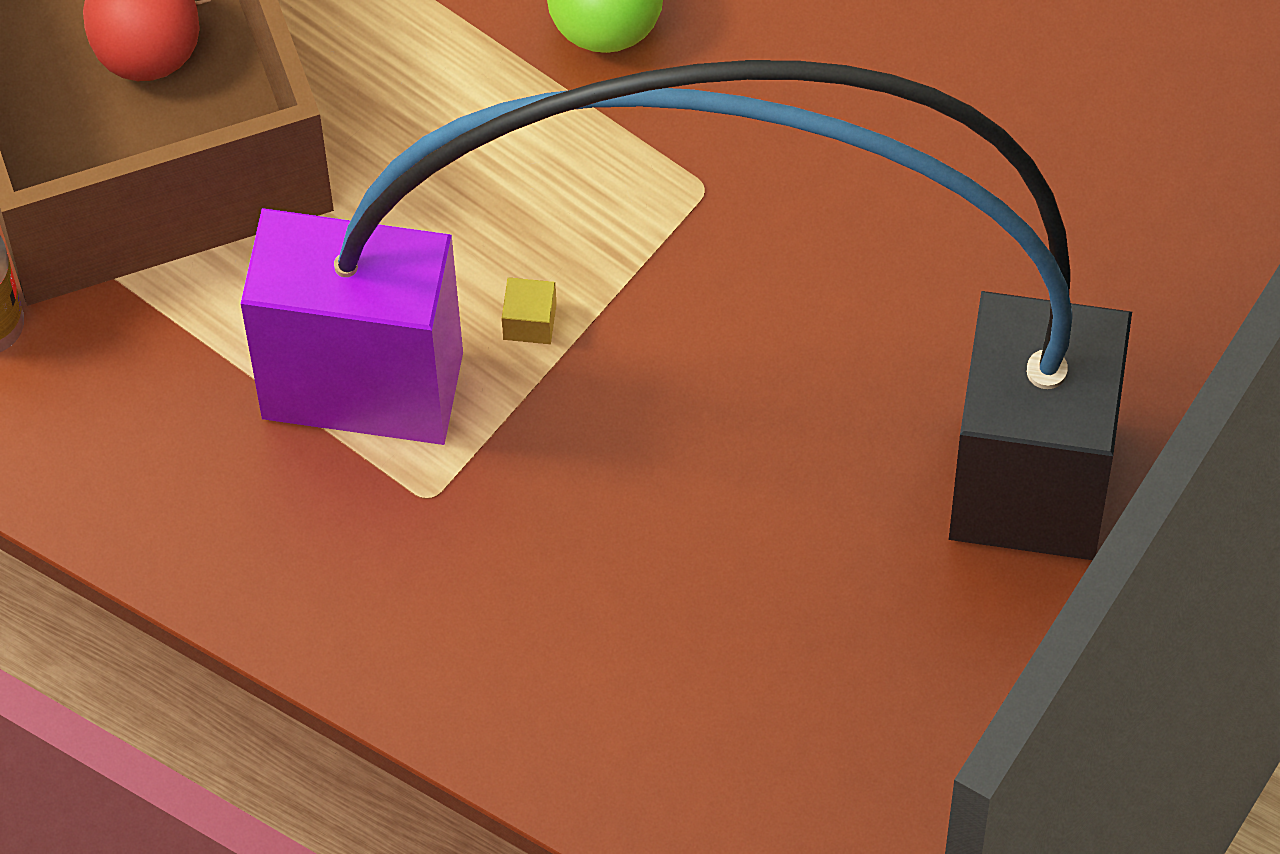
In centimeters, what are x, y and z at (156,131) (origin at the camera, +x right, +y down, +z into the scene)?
(-30.5, -18.7, 300.7)

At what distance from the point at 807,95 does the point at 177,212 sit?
410mm

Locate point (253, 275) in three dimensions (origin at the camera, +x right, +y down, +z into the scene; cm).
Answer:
(-22.6, -8.9, 278.7)

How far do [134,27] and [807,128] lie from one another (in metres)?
0.540

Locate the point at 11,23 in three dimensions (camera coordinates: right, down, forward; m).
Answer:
(-0.402, -0.258, 3.043)

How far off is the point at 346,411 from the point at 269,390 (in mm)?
49

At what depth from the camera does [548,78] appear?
3.024m

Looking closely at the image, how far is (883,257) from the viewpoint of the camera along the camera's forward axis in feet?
9.730

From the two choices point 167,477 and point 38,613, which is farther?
point 38,613

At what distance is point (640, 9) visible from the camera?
9.800 feet

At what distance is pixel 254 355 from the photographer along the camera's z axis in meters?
2.839

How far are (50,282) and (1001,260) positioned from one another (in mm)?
590

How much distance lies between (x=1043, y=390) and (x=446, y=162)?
386 millimetres

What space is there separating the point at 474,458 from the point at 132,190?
264 mm

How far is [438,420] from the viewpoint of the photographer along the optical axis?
2877mm

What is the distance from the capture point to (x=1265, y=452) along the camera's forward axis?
258.9 cm

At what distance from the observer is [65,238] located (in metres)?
2.900

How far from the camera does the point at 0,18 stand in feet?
9.991

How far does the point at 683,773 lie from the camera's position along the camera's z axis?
2813mm

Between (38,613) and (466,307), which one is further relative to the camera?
(38,613)
